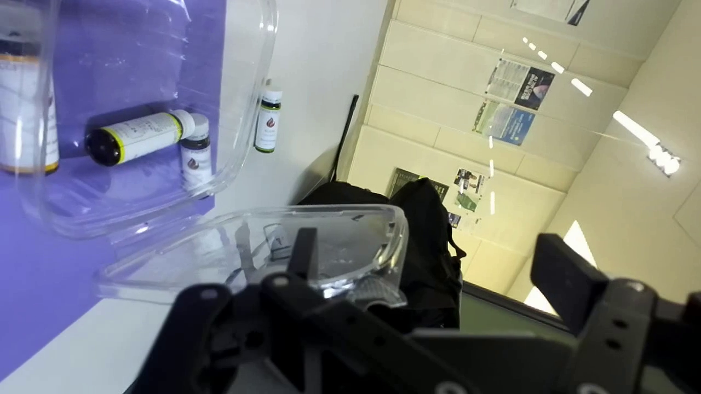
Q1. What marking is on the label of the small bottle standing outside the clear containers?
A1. A small red drop-like mark

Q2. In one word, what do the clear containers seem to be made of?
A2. Plastic

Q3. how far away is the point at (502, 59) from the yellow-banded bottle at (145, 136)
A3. Approx. 15.2 feet.

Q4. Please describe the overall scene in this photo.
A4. The view is tilted on its side and shows a table with clear containers and several small labelled bottles, partly over a purple surface. A black bag is behind them, and papers or posters hang on a pale wall in the background. Black gripper parts show along the bottom edge.

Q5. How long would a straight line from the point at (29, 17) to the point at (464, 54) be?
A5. Approx. 15.2 feet.

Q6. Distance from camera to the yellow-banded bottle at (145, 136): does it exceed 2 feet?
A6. No.

